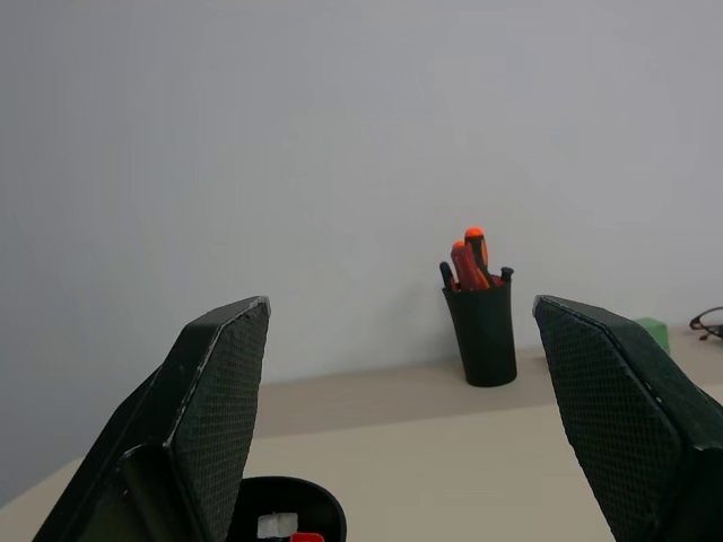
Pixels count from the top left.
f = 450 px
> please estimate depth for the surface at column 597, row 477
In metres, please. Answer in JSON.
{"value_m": 0.078}
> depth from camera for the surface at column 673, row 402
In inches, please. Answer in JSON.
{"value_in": 2.4}
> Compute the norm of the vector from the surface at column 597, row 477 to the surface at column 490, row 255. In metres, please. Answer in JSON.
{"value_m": 0.545}
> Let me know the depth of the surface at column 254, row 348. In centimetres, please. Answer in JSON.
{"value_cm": 9.2}
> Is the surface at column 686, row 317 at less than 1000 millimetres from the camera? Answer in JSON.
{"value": true}
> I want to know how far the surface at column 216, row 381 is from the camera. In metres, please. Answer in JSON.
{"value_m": 0.070}
